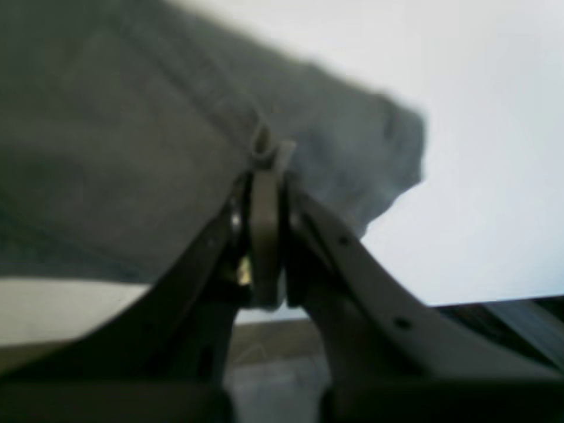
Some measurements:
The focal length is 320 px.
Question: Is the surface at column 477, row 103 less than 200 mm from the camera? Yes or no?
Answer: no

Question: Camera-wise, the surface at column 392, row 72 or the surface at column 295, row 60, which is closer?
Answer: the surface at column 295, row 60

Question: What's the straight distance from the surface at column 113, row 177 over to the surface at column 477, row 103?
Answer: around 268 mm

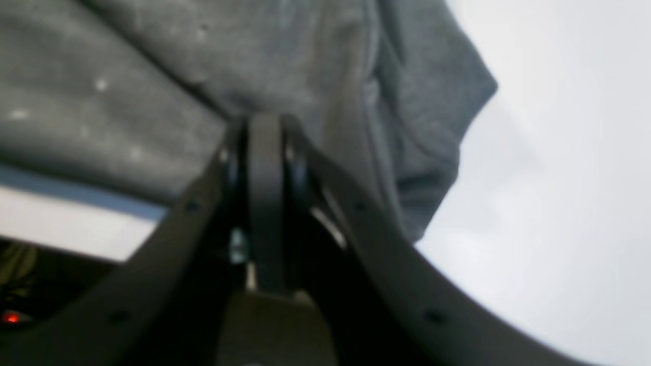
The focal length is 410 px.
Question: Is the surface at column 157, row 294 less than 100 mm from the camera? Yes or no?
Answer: yes

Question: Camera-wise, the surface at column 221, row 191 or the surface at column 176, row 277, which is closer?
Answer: the surface at column 176, row 277

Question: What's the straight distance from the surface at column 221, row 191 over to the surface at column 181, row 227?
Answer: around 14 mm

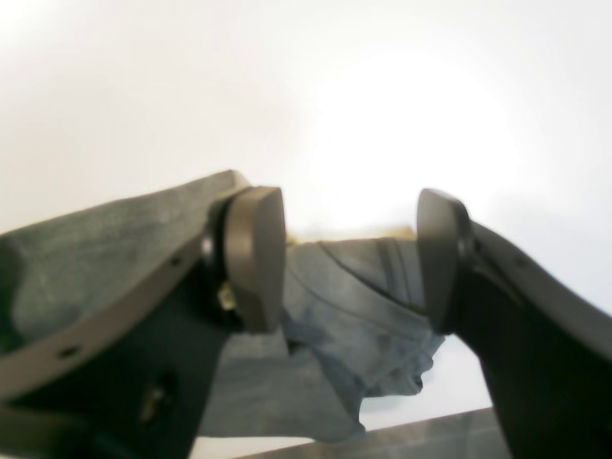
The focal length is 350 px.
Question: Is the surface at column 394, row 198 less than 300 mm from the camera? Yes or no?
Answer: yes

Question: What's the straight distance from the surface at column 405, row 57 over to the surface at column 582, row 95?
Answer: around 127 mm

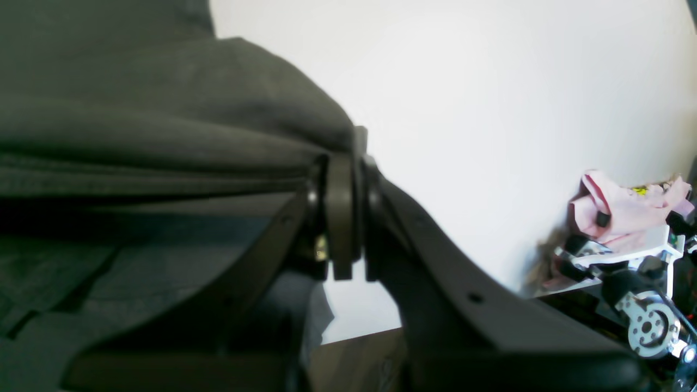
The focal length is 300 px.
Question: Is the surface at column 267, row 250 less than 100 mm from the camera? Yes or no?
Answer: yes

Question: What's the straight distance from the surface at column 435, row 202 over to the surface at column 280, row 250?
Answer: around 266 mm

